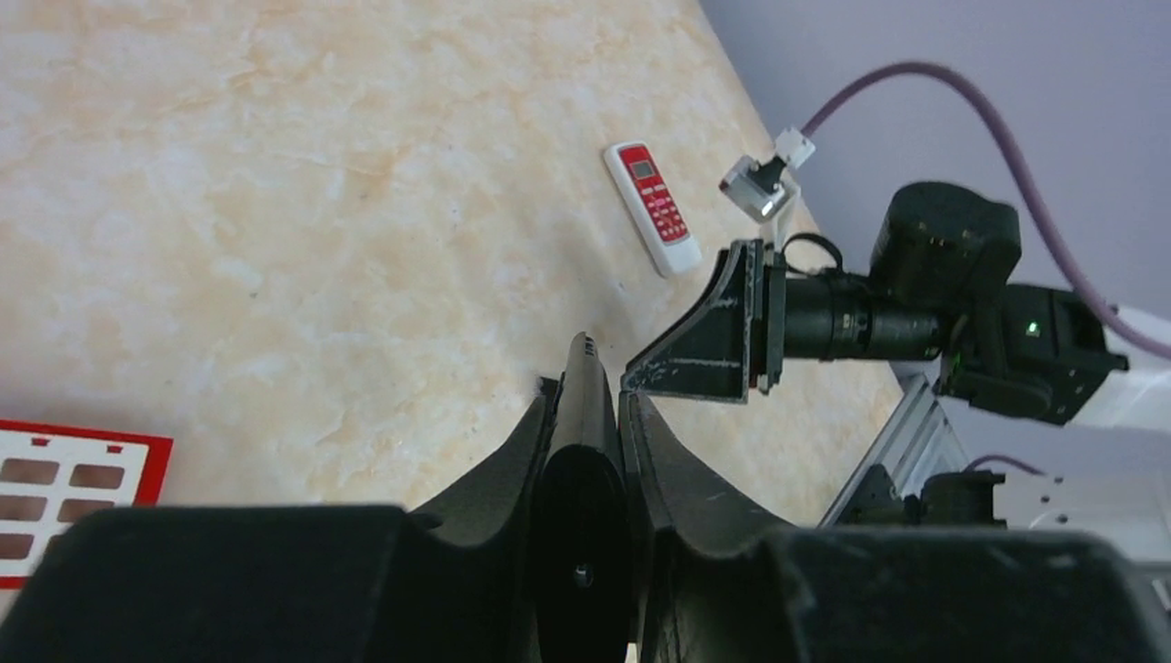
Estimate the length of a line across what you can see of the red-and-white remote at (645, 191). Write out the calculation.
True size ≈ 13.4 cm
Endpoints: (622, 143), (684, 271)
Size in pixels = √((684 - 622)² + (271 - 143)²) = 142 px
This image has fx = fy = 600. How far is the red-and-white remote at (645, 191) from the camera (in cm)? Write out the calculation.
Distance = focal length · true size / size in pixels = 600 · 13.4 / 142 = 56.6 cm
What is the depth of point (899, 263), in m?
0.340
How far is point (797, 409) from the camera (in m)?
0.631
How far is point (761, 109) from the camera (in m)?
0.823
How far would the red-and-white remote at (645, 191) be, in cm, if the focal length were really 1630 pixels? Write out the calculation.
Distance = focal length · true size / size in pixels = 1630 · 13.4 / 142 = 153.8 cm
